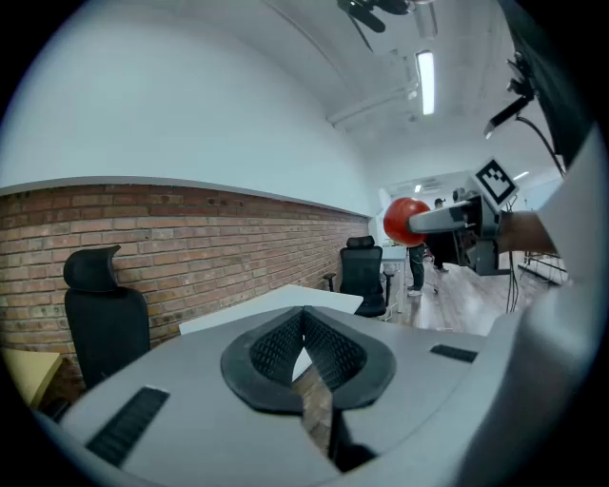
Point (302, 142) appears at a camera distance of 1.21 meters.
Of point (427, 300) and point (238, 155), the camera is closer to point (238, 155).
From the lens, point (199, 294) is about 0.64 meters away.
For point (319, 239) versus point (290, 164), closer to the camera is point (290, 164).
